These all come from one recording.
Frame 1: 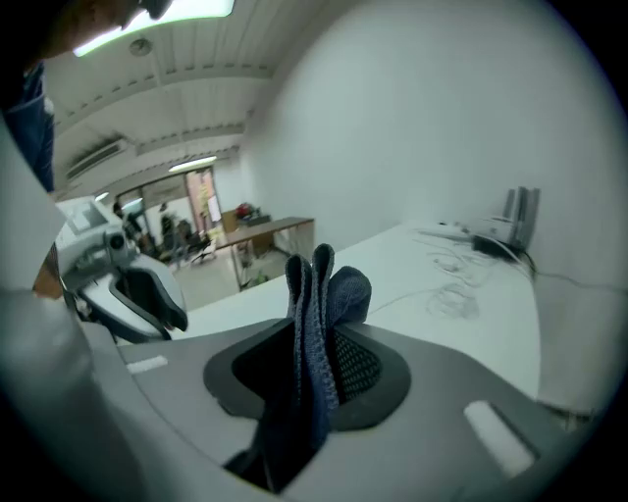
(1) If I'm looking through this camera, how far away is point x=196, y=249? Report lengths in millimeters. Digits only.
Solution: 3046
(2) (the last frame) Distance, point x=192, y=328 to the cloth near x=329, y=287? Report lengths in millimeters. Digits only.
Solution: 390
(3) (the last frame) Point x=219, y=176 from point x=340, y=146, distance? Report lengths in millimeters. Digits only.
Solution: 3931
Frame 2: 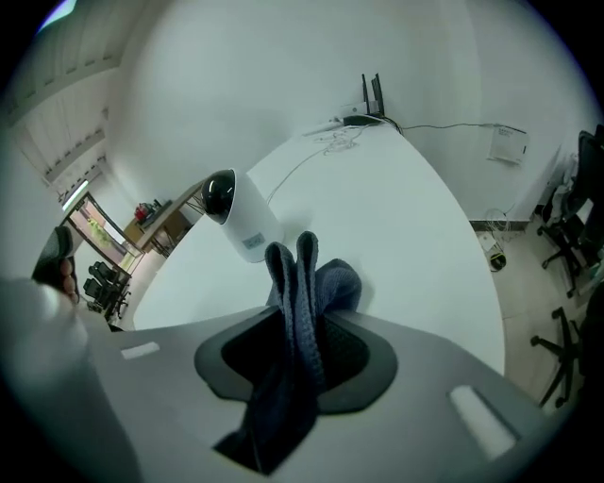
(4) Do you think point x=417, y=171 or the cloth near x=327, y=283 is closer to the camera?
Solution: cloth near x=327, y=283
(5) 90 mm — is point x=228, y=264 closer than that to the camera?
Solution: no
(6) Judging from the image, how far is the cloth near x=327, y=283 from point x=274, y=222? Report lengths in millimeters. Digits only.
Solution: 100
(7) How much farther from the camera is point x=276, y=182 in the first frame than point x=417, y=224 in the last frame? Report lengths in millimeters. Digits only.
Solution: 1787
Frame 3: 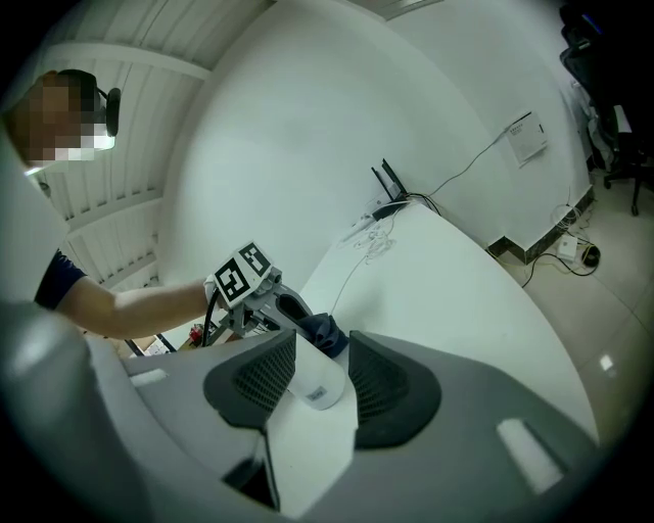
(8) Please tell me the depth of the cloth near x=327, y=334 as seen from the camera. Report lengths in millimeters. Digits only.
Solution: 219
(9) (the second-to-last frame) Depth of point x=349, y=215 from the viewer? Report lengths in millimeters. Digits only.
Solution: 164
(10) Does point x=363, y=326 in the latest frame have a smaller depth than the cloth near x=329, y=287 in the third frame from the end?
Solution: no
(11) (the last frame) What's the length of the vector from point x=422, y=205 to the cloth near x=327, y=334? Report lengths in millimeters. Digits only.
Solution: 540
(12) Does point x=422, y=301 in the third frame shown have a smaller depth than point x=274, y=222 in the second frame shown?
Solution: no
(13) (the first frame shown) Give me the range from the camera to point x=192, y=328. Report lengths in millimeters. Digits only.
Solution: 274
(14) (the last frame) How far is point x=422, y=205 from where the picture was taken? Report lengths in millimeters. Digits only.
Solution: 495
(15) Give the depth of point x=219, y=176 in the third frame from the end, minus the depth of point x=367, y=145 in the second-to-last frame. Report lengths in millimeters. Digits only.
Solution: 3163
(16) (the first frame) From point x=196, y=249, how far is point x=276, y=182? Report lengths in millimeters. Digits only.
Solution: 2735
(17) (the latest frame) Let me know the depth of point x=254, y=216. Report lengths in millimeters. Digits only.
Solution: 1169
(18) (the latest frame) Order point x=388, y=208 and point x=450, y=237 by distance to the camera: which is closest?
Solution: point x=450, y=237
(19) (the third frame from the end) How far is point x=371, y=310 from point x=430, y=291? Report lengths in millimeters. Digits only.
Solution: 139
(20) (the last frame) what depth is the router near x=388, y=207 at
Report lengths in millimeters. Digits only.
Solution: 648
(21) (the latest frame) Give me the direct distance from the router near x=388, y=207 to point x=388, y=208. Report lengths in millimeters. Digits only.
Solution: 5
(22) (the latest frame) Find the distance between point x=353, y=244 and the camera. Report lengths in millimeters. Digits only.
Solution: 712
